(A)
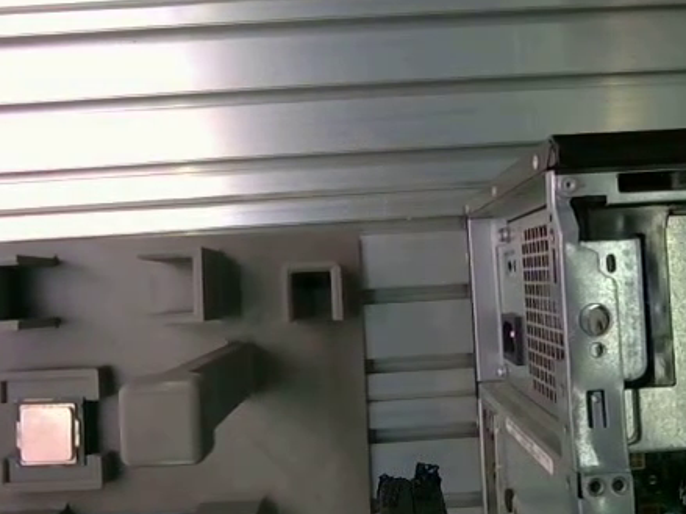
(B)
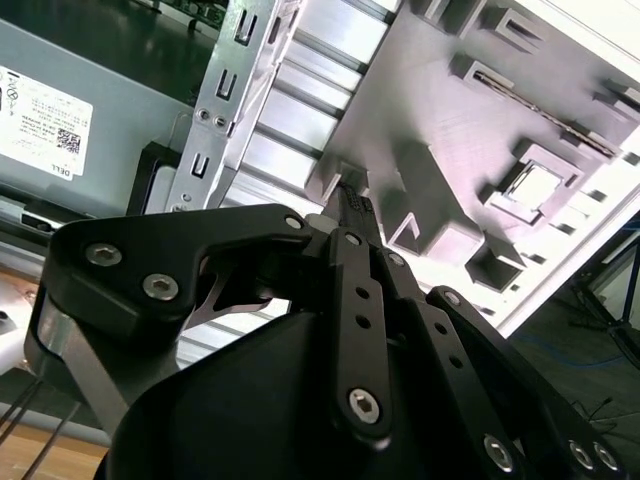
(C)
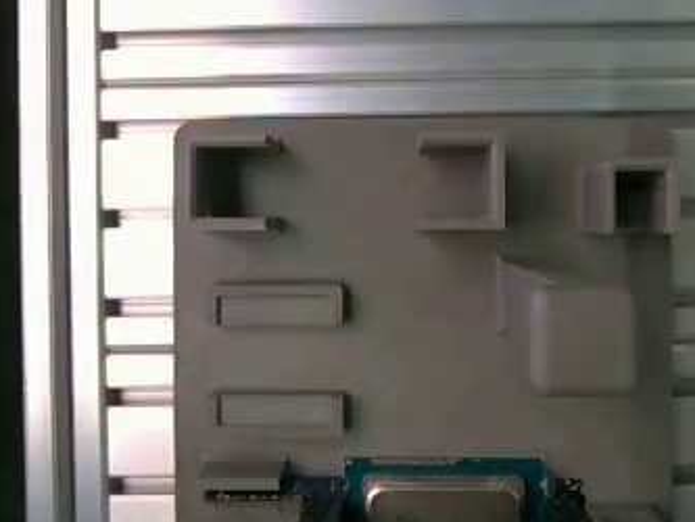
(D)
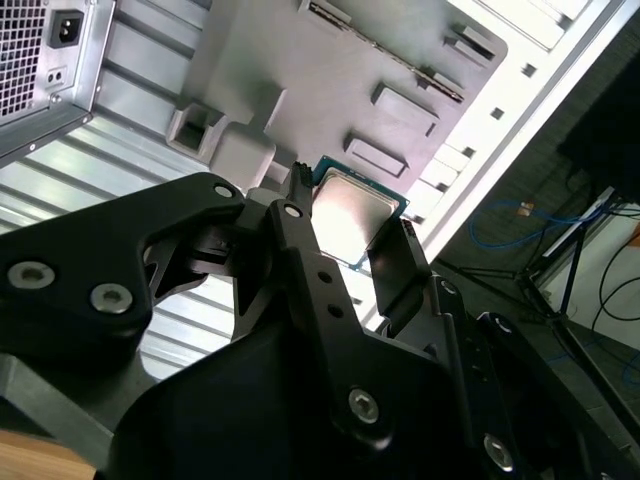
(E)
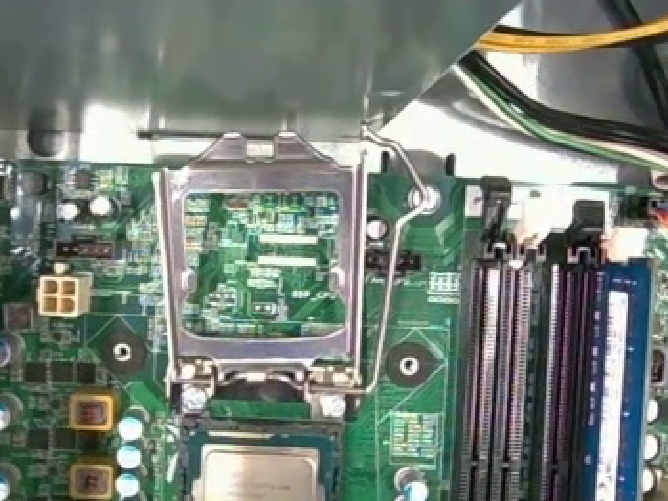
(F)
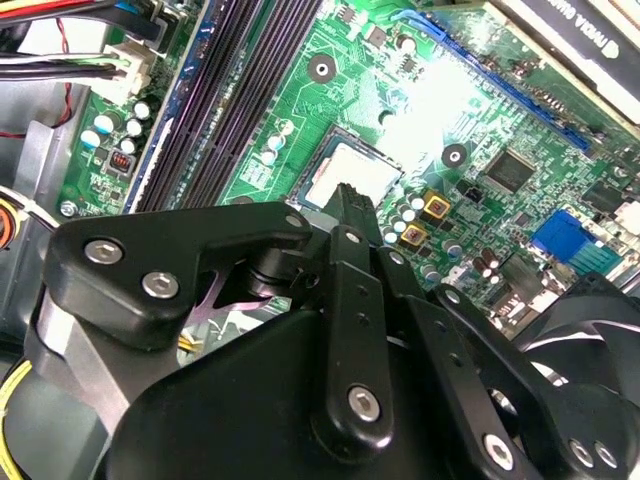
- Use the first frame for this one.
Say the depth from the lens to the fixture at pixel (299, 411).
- 34.9 cm
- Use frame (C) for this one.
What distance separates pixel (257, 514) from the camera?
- 37.1 cm
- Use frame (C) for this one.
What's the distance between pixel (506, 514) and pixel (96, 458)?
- 27.4 cm
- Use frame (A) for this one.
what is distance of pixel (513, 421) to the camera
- 26.0 cm
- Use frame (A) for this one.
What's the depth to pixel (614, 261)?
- 18.2 cm
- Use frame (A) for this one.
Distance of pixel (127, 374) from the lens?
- 35.3 cm
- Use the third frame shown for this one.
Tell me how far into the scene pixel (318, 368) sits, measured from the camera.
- 36.6 cm
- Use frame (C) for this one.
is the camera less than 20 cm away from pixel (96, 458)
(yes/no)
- no
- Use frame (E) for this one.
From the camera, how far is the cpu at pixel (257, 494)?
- 19.4 cm
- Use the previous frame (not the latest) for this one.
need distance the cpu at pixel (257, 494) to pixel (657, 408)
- 10.2 cm
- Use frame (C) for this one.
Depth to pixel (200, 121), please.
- 37.0 cm
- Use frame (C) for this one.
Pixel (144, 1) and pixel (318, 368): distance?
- 18.1 cm
